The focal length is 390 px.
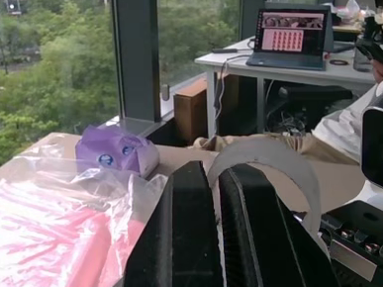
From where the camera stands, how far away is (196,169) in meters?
0.090

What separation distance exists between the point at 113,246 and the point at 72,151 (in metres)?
0.229

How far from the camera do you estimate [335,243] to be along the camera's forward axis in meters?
0.152

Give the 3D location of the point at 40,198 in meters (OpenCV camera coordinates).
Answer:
(-0.210, 0.077, 0.532)

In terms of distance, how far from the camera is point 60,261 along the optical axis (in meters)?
0.419

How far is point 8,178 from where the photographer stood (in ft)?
1.900

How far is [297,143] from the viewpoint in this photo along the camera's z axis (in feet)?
3.434

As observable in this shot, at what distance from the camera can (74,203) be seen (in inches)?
20.72

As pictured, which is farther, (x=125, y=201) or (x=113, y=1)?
(x=113, y=1)

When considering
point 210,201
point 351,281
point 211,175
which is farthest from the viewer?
point 351,281

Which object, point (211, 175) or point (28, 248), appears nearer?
point (211, 175)

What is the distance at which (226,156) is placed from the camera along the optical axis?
11.4cm

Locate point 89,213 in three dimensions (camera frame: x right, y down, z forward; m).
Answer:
(-0.134, 0.093, 0.510)

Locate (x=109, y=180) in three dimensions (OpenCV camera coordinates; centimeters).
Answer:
(-11.6, 5.3, 55.0)

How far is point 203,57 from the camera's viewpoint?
1.536 metres

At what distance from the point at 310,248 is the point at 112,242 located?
0.423m

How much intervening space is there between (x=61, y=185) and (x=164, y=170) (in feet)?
0.552

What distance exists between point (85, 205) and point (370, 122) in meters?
0.441

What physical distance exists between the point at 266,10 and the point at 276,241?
1.553 metres

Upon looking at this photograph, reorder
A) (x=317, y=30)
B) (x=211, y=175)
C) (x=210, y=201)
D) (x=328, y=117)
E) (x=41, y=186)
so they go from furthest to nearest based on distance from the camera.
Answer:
1. (x=317, y=30)
2. (x=328, y=117)
3. (x=41, y=186)
4. (x=211, y=175)
5. (x=210, y=201)

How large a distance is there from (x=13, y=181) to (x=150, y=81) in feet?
3.334

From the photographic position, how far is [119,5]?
1.459 metres

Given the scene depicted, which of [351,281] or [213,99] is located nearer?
[351,281]
